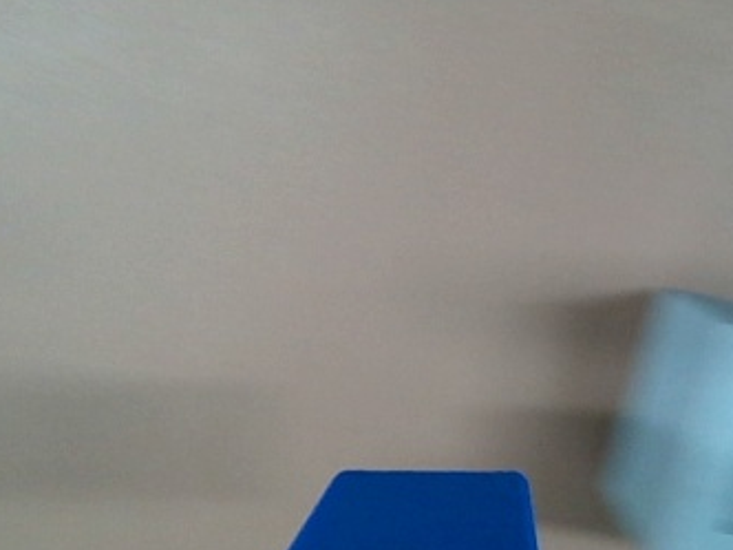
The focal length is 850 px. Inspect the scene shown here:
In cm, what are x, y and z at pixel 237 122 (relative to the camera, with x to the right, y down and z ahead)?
(-4.8, -5.7, 33.6)

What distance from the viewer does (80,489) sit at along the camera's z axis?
0.358 m

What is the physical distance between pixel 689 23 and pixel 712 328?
0.413ft

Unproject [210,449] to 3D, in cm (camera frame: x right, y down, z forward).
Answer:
(-6.3, 7.2, 35.3)

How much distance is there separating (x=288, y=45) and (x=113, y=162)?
8.0 centimetres

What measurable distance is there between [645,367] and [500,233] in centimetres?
8.3

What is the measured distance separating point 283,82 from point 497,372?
14.0 centimetres

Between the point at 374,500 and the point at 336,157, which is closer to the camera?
the point at 374,500

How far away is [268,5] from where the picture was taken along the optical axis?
0.329m

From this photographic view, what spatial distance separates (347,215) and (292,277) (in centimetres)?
3.3

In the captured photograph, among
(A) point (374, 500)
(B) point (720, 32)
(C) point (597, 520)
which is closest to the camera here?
(A) point (374, 500)

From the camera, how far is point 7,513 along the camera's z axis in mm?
361

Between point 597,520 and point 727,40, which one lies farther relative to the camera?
point 597,520

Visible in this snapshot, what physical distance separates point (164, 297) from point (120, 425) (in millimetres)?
56

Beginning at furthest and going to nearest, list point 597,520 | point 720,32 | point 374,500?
point 597,520, point 720,32, point 374,500

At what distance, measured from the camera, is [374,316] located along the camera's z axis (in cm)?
34.3

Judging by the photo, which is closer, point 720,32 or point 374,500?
point 374,500

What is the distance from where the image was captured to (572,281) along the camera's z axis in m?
0.337

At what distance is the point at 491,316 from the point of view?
0.340 meters

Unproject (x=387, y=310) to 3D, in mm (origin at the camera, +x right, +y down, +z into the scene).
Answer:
(9, 14, 342)

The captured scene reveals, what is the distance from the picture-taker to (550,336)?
340mm

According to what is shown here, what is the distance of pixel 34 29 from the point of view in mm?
335

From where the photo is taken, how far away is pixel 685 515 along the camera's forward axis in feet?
0.875
